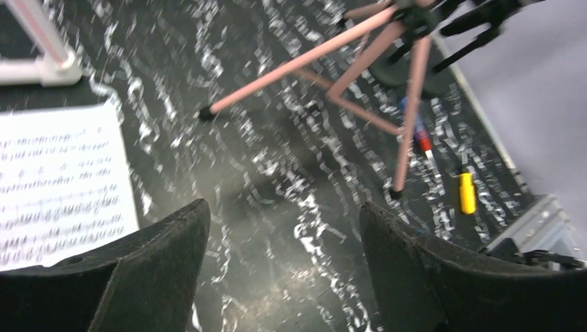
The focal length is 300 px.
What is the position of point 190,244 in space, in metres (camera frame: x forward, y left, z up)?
(0.120, 0.039, -0.030)

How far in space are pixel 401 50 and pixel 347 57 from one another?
0.106 metres

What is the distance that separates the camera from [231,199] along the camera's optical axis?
461mm

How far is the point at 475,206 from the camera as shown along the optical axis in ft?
2.037

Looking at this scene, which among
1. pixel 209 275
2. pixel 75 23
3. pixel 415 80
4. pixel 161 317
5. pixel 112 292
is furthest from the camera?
pixel 75 23

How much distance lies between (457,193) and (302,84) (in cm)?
38.8

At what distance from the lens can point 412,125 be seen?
43.7 cm

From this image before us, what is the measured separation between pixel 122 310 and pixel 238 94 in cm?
39.3

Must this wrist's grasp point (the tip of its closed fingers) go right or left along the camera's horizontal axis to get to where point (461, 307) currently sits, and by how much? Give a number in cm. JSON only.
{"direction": "right", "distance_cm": 3.9}

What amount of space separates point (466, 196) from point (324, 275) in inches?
13.74

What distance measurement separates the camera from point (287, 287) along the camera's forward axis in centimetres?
45.5

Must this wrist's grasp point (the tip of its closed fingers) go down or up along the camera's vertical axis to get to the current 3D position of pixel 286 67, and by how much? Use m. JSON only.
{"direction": "up", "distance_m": 0.153}

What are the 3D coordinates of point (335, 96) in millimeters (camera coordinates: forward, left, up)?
(513, -81, 124)

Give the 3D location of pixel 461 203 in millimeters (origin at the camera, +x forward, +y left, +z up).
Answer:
(611, -356, -70)

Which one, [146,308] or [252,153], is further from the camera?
[252,153]

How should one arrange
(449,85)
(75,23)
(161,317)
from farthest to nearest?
(449,85) > (75,23) > (161,317)

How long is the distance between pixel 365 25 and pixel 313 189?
0.264m

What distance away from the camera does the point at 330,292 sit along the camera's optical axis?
1.556ft

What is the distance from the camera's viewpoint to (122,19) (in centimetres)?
47.9

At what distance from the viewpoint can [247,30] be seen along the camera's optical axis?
55.2 cm

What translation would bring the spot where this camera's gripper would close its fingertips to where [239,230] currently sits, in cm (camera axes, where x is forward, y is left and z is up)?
(30.3, 7.2, -7.6)

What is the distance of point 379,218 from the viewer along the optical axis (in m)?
0.117

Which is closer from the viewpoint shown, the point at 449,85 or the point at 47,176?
the point at 47,176

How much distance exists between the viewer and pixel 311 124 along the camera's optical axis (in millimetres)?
543

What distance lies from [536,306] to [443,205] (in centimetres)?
61.1

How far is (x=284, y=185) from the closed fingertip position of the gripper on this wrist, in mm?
347

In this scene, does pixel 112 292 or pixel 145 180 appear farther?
pixel 145 180
